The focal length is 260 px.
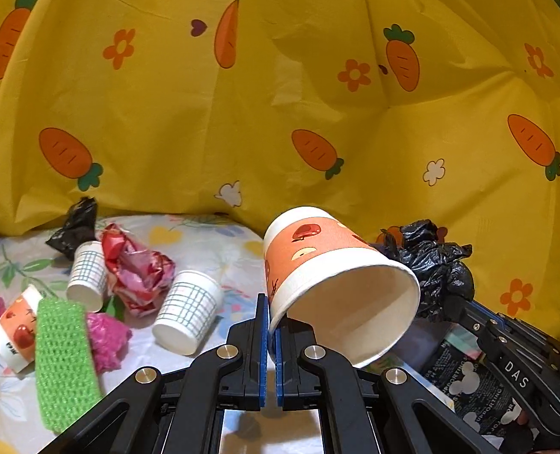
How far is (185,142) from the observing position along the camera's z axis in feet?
1.35

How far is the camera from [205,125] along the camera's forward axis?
398 millimetres

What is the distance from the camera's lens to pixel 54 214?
0.36 meters

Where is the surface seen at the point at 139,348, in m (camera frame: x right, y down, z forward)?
(-0.152, 0.131, 0.231)

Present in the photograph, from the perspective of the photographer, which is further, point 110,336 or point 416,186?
point 416,186

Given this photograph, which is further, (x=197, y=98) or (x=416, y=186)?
(x=416, y=186)

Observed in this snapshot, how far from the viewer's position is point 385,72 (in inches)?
21.00

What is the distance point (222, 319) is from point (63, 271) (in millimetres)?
264

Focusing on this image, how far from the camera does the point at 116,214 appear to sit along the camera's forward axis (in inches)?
18.08

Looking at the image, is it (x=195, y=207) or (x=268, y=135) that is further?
(x=268, y=135)

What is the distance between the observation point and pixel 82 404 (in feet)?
0.39

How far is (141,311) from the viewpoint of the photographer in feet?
0.85

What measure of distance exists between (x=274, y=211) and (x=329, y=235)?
1.647ft

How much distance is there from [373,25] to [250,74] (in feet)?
1.02

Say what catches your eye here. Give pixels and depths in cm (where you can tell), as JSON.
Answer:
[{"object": "small black bag", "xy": [75, 227], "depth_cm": 26.6}, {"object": "green mesh sleeve", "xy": [60, 372]}, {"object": "red wrapper", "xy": [137, 269], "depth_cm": 23.9}, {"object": "orange paper cup", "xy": [330, 273], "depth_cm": 9.3}]

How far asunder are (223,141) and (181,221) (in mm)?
180

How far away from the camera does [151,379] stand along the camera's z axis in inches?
2.36

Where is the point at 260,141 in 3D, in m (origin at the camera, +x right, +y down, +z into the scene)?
(-0.041, -0.186, 0.545)
